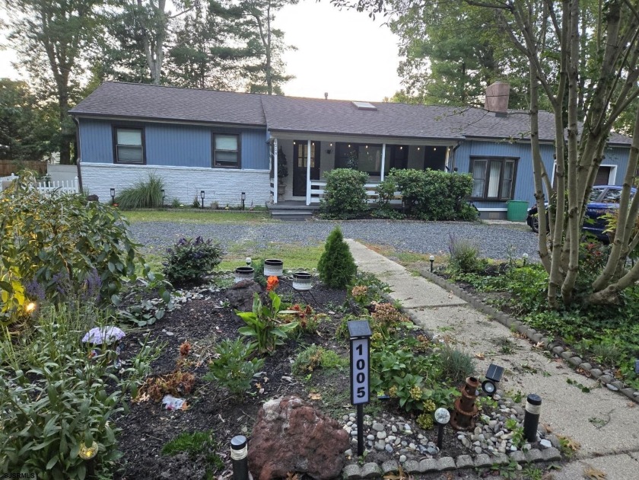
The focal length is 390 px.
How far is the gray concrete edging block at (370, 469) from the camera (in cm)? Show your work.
Edges: (361, 470), (381, 470)
Actual size ≈ 9.6 cm
Size in the image = 381 - 361 = 20 px
Depth = focal length * actual size / size in the image = 390 * 9.6 / 20 = 187.2 cm
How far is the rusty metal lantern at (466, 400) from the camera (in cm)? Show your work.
Edges: (471, 376), (460, 430)
Actual size ≈ 30.9 cm
Size in the image = sqrt((471 - 460)^2 + (430 - 376)^2) = 55 px
Depth = focal length * actual size / size in the image = 390 * 30.9 / 55 = 219.1 cm
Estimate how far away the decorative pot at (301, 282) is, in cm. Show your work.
Edges: (292, 281), (312, 281)
Actual size ≈ 21.2 cm
Size in the image = 312 - 292 = 20 px
Depth = focal length * actual size / size in the image = 390 * 21.2 / 20 = 413.4 cm
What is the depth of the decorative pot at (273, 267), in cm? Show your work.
Edges: (263, 267), (282, 267)
Actual size ≈ 21.5 cm
Size in the image = 282 - 263 = 19 px
Depth = focal length * actual size / size in the image = 390 * 21.5 / 19 = 441.3 cm
